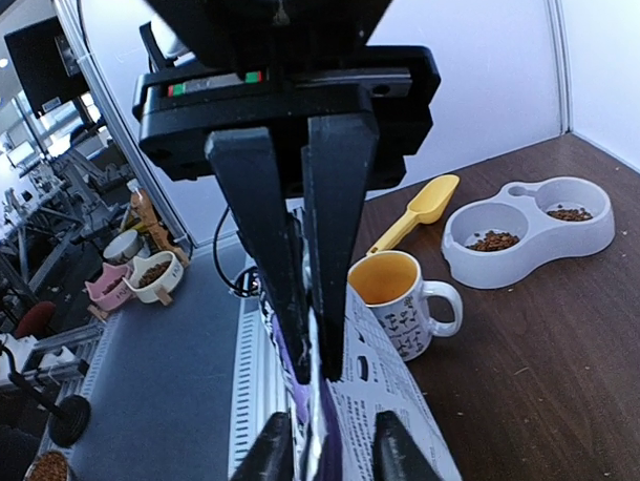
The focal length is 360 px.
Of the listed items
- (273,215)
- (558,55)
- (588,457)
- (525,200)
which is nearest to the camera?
(273,215)

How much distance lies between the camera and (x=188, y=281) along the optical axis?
73.8cm

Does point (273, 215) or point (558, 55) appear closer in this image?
point (273, 215)

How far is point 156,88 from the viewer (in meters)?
0.10

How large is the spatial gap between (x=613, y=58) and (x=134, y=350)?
3.736 feet

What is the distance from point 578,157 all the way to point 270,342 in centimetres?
73.2

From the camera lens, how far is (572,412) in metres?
0.28

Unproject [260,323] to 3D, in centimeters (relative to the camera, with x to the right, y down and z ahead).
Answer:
(-9.7, 13.6, 56.7)

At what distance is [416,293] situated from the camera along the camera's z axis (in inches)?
14.39

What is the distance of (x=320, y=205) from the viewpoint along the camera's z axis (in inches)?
3.72

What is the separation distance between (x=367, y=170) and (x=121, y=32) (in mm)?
741

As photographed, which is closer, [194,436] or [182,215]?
[194,436]

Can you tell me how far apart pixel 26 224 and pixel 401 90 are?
416.2cm

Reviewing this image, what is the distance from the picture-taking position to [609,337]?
1.066 ft

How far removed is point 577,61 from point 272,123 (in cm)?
88.7

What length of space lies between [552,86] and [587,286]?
577mm

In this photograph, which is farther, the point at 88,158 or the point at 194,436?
the point at 88,158

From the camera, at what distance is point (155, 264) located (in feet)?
2.52

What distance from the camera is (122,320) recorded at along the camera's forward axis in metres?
0.71

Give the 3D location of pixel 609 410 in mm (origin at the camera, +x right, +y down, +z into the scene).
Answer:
(309, 184, 263)

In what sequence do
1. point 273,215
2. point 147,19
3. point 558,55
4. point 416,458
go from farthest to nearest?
point 558,55 > point 147,19 > point 273,215 > point 416,458

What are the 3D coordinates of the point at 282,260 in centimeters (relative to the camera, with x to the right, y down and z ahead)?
(-1.0, 0.6, 9.7)

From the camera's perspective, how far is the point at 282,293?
98 mm
